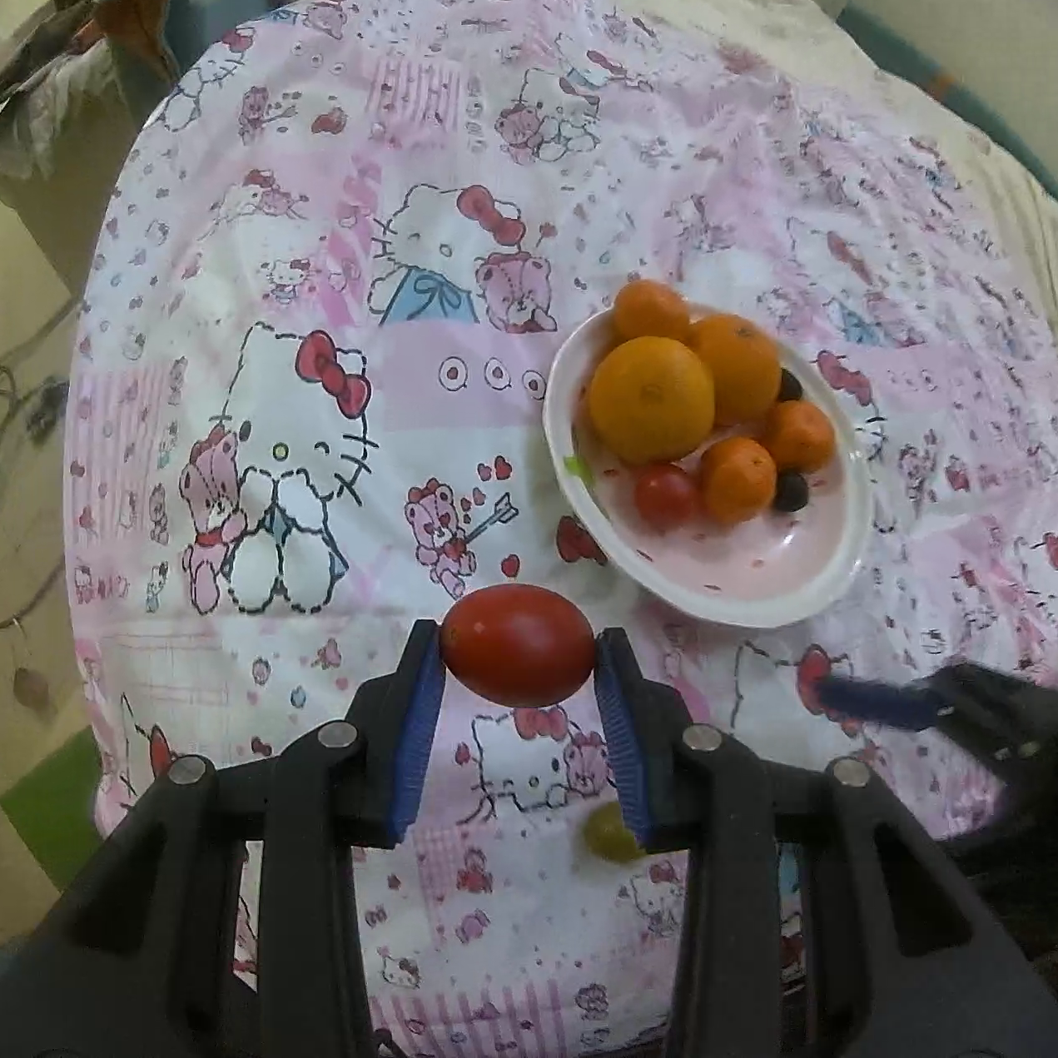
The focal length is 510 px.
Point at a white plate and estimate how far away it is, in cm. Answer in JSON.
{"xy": [748, 613], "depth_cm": 21.5}
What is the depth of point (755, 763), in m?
0.069
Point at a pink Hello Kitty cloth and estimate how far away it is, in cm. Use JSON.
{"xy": [282, 441], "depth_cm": 20.6}
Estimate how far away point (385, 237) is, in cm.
26.9
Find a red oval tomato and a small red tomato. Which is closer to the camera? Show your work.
Red oval tomato: at (516, 658), depth ≈ 11.0 cm
Small red tomato: at (665, 493), depth ≈ 23.5 cm
Compare the depths: 11.0 < 23.5
Answer: red oval tomato
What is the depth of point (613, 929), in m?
0.167
